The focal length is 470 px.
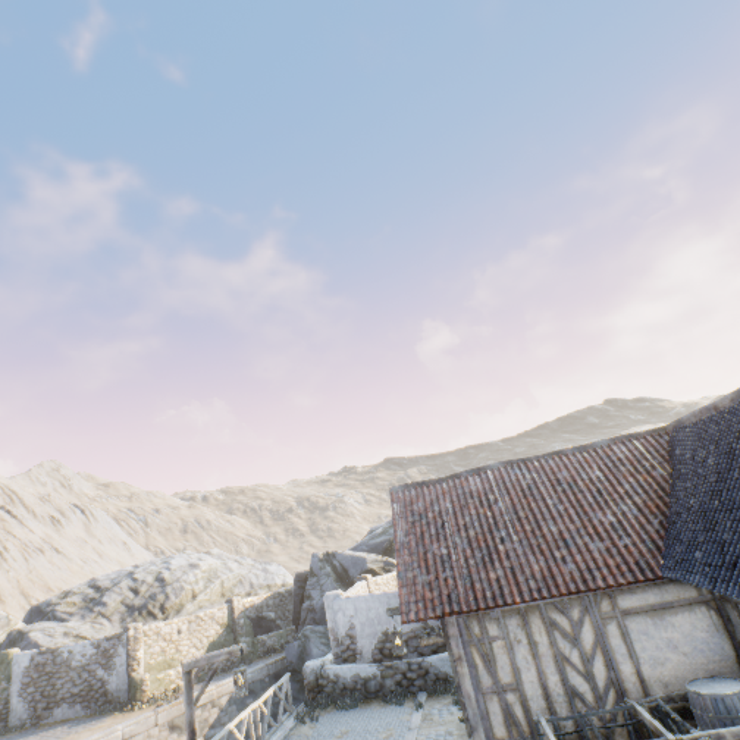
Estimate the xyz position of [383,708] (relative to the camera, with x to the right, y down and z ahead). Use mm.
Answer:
(355, 10282, 14558)

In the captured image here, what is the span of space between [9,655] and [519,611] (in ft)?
80.2

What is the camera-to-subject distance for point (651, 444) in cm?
1308

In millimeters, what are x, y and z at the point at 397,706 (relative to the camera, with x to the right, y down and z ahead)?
(750, 10165, 14482)

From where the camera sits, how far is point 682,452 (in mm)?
11725

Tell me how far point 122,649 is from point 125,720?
3.52 m

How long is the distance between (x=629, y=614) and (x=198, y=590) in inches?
1159

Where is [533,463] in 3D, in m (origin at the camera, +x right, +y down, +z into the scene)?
(4.53, 2.62, 13.61)

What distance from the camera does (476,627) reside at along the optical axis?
33.8 feet

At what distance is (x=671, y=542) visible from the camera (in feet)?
33.1

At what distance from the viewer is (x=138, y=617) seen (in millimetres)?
28067

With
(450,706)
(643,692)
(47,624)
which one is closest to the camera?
(643,692)

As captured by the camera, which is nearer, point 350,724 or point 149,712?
point 350,724

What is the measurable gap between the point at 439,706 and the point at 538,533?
21.5 ft

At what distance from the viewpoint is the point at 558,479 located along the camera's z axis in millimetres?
12829

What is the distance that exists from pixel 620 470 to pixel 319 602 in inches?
731

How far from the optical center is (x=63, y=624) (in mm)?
25912

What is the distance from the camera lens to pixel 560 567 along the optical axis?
10.6 m

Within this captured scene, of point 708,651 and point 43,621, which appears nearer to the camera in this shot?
point 708,651

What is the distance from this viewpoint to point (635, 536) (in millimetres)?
10813

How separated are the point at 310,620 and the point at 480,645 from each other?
17.8m

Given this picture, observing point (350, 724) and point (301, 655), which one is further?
point (301, 655)

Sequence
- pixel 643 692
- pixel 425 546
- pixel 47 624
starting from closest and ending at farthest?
pixel 643 692 → pixel 425 546 → pixel 47 624
